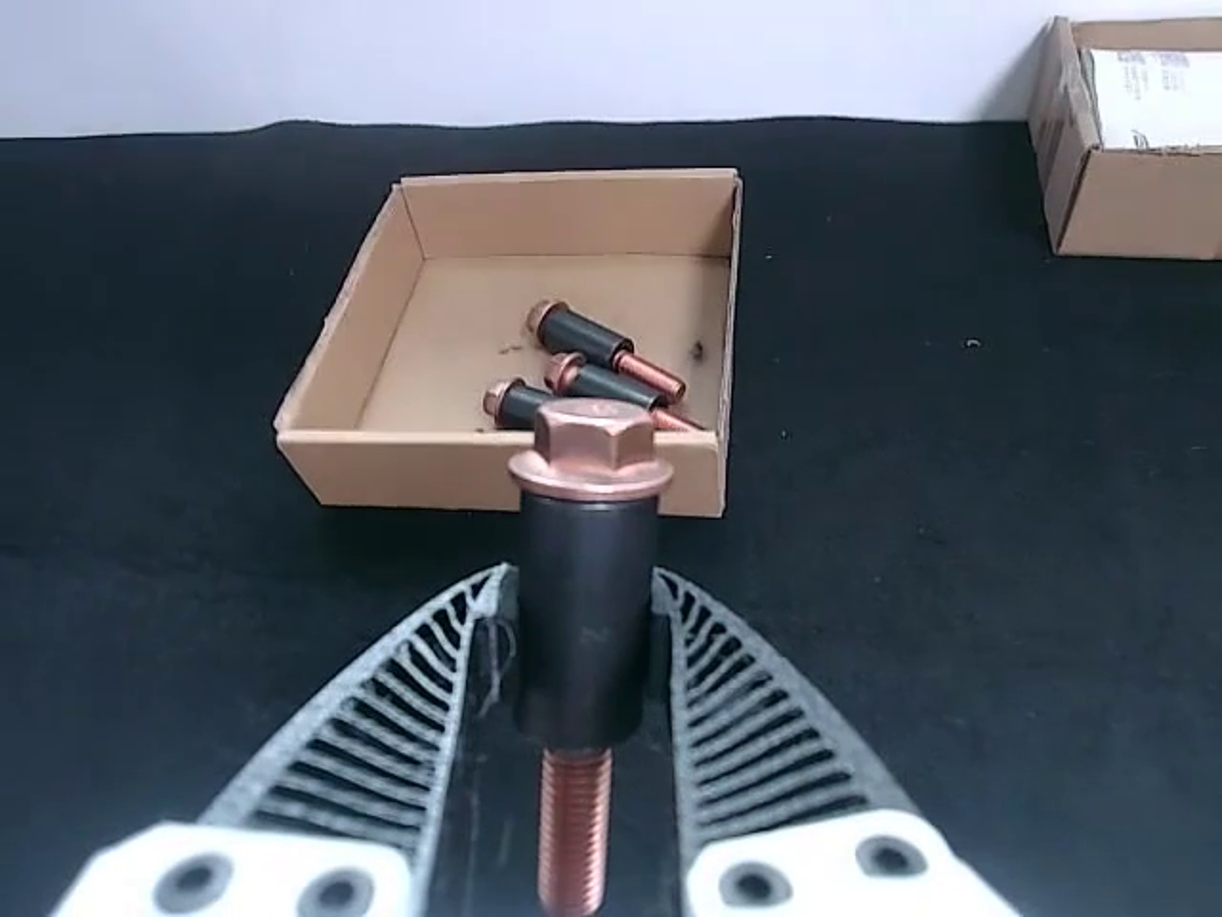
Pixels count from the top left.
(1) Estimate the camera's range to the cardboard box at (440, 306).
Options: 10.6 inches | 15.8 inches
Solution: 15.8 inches
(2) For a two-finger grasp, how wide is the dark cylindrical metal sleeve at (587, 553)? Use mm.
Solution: 18 millimetres
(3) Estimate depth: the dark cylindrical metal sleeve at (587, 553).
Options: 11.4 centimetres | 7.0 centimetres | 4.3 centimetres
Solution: 11.4 centimetres
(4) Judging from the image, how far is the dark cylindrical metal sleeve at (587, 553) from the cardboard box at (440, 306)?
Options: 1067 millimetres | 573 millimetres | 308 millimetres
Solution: 308 millimetres
